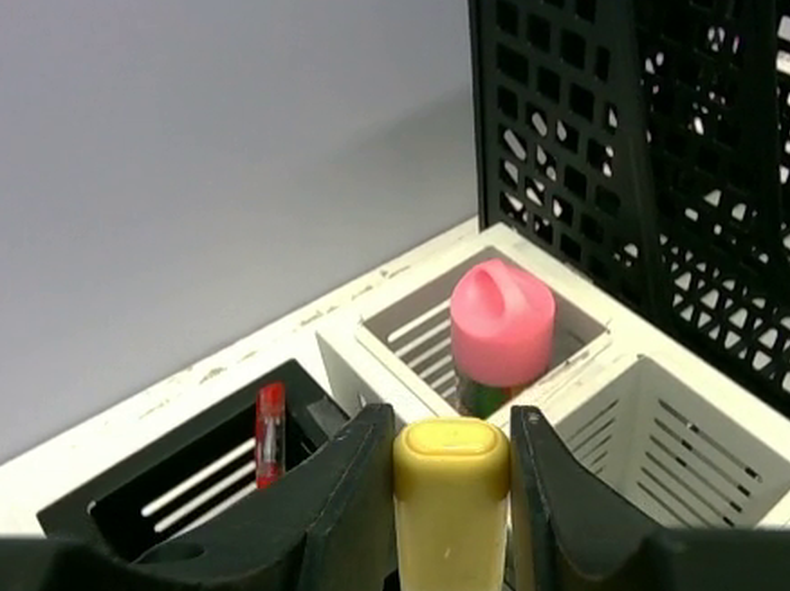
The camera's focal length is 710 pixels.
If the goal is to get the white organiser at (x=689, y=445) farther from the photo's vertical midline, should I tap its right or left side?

Left

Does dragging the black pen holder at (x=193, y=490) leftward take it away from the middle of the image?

Yes

